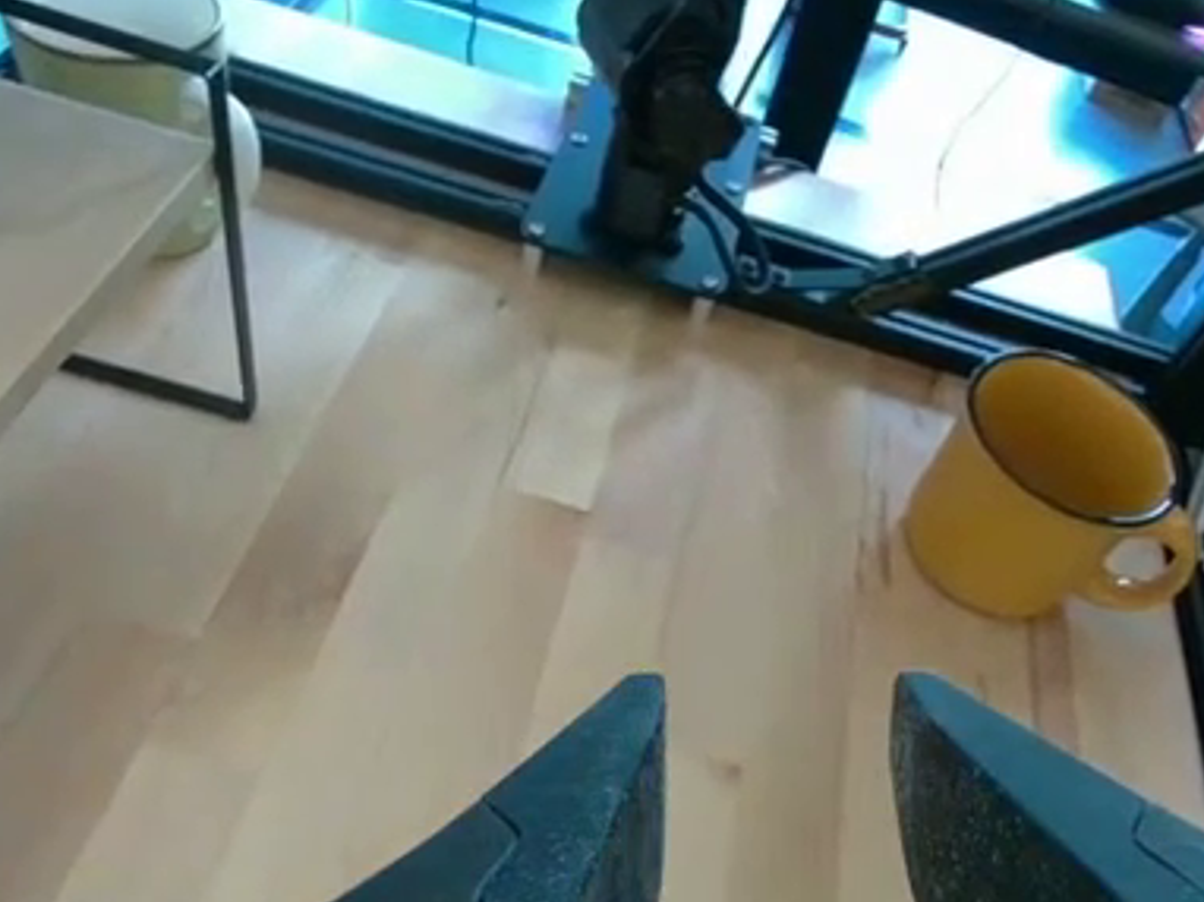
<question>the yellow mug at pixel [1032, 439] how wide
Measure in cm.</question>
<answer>14.1</answer>
